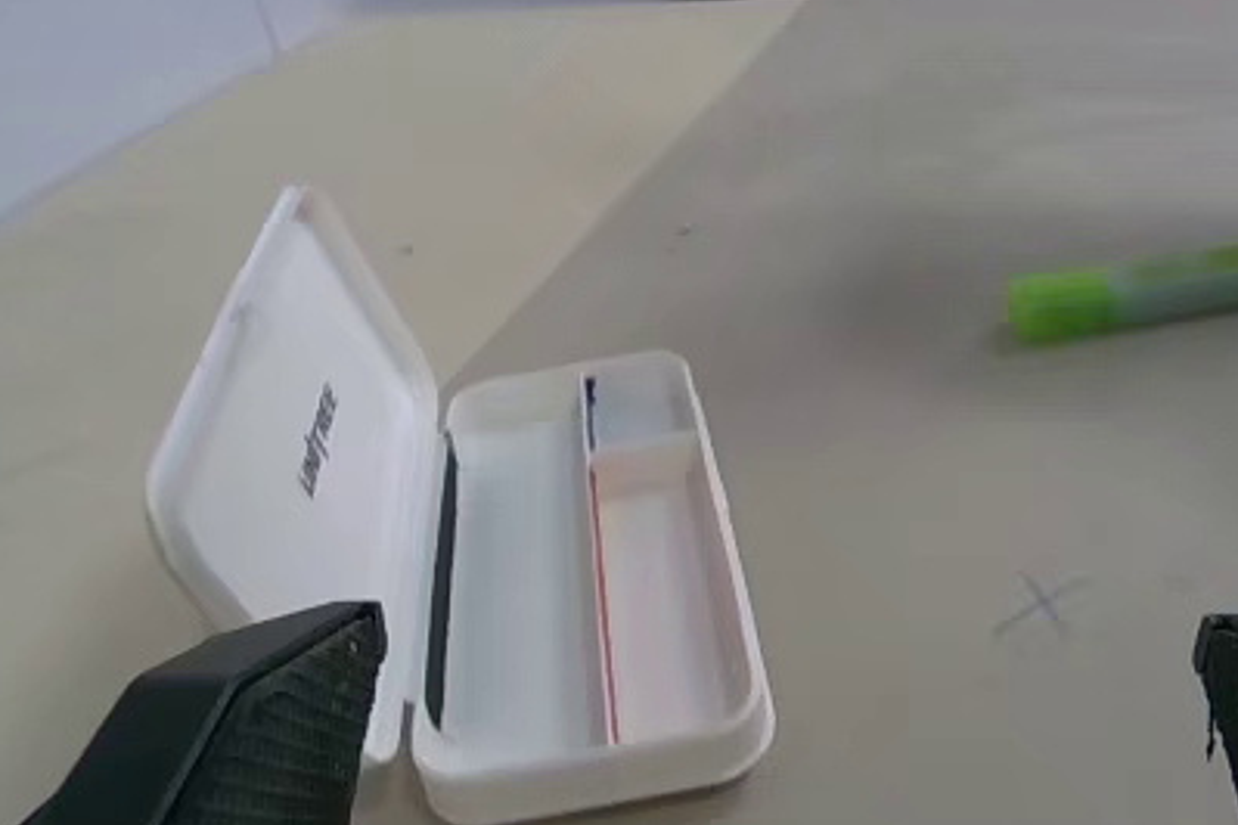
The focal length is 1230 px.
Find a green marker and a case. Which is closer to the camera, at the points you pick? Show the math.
Green marker: at (1059, 305), depth ≈ 40.6 cm
Case: at (541, 547), depth ≈ 34.6 cm
Compare the depths: 34.6 < 40.6
Closer: case
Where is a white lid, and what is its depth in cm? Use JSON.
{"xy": [293, 476], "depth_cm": 27.8}
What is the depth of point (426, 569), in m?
0.341
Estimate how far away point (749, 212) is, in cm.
54.6
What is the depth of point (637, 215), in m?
0.562
